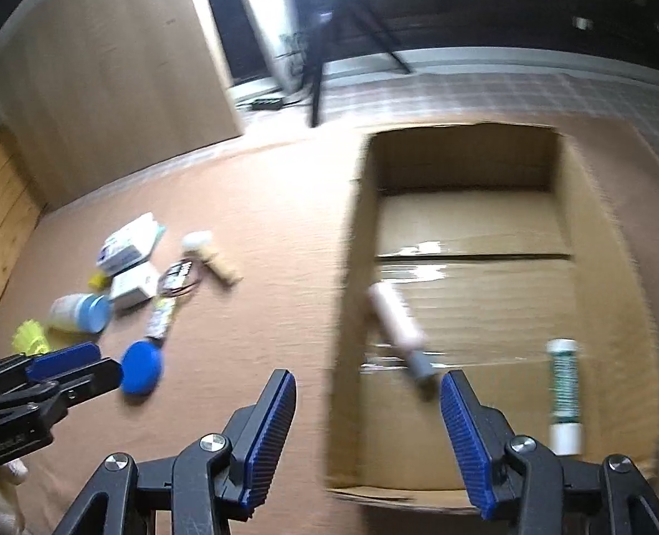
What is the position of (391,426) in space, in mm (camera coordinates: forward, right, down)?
(188, 36, 96)

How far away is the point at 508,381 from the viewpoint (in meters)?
0.181

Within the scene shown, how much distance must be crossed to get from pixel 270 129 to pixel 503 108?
31.4cm

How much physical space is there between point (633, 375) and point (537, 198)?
17.6 centimetres

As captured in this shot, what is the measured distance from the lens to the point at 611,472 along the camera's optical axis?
0.163 ft

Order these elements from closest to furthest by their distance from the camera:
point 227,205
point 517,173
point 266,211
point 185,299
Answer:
point 517,173
point 185,299
point 266,211
point 227,205

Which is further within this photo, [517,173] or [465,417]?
[517,173]

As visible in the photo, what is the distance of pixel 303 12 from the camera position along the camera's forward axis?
15.56 inches

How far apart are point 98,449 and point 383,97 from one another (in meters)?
0.540

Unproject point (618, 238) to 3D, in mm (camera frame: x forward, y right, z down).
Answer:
(153, 174, -22)

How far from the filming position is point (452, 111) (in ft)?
1.227

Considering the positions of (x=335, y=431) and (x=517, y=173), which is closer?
(x=335, y=431)

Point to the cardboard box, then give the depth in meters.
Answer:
(354,237), 0.216 meters

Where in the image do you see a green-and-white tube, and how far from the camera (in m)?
[565,386], 0.153 m

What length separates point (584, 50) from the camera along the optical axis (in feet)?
1.250

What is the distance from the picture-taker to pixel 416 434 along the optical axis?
0.181m

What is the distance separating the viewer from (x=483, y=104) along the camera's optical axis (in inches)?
14.59

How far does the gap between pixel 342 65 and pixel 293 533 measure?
603mm

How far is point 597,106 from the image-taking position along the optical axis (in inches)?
12.92

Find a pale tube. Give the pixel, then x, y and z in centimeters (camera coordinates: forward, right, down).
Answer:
(398, 329), at (20.5, 4.2, 3.8)
